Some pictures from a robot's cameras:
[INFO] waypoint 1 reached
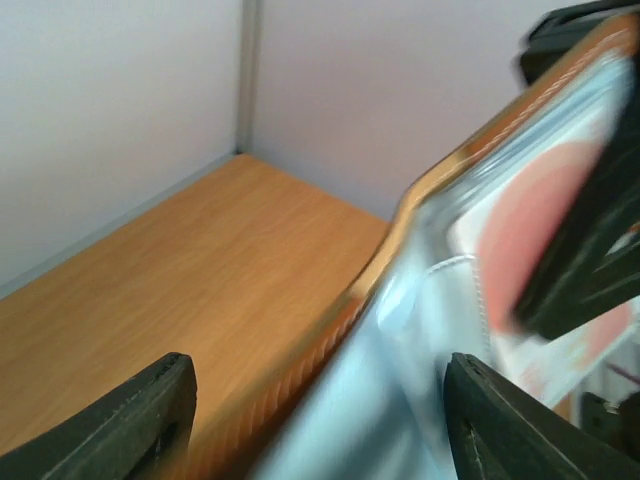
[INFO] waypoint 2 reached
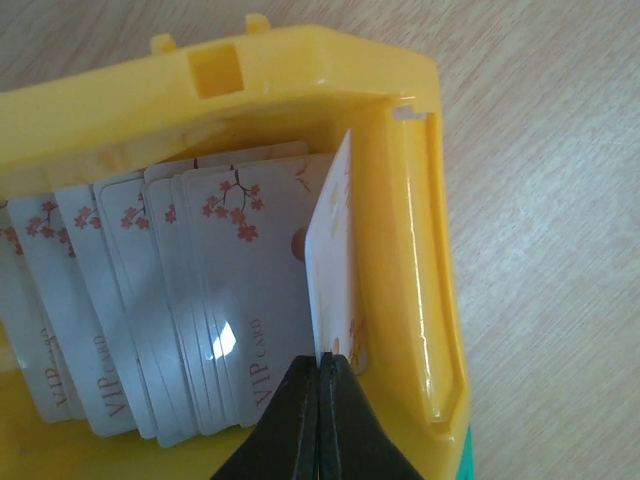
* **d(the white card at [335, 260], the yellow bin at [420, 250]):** 2.3 cm
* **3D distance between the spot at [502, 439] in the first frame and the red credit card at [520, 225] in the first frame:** 4.8 cm
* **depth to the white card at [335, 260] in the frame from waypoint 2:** 10.7 cm
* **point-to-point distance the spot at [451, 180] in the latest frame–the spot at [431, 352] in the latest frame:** 6.9 cm
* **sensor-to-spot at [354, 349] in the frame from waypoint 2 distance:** 12.8 cm
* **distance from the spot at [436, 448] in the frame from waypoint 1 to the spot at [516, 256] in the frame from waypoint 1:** 5.1 cm
